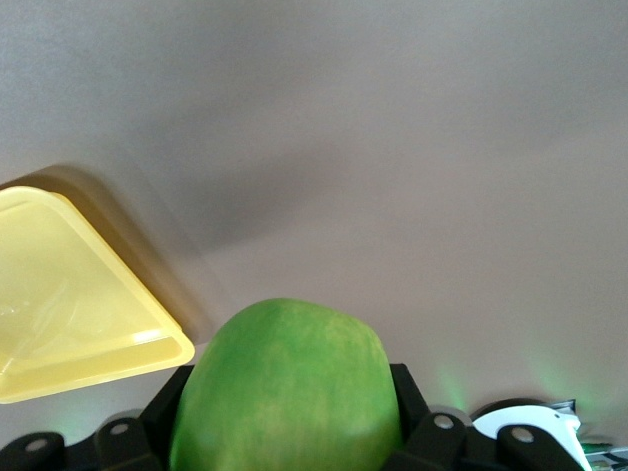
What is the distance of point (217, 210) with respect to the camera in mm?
364

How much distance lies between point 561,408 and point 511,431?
61.5 centimetres

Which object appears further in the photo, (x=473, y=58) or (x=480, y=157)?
(x=480, y=157)

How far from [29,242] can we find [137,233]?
111 mm

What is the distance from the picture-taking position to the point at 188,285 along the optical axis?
426mm

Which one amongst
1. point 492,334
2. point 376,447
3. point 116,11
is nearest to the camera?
point 376,447

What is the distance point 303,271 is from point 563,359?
381mm

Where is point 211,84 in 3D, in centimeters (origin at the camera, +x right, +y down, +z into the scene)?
(-7.8, -11.5, 29.4)

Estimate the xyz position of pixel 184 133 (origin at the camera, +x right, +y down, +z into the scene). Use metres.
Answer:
(-0.106, -0.084, 0.317)

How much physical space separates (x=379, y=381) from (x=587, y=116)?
308 mm

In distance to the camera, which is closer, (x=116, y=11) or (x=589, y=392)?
(x=116, y=11)

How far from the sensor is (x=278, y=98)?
30.0cm

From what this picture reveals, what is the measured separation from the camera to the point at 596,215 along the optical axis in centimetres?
36.5

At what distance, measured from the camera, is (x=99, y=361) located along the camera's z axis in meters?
0.497

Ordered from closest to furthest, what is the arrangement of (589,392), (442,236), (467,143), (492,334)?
(467,143) < (442,236) < (492,334) < (589,392)

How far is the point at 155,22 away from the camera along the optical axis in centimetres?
26.8

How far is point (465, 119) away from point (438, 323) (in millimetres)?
254

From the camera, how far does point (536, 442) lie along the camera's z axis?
3.75 inches

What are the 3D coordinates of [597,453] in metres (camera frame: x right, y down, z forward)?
(0.489, 0.376, 0.657)

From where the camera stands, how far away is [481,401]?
57.7cm

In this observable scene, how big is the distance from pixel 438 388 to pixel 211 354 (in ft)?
1.680

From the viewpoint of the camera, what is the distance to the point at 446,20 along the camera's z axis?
0.265 m
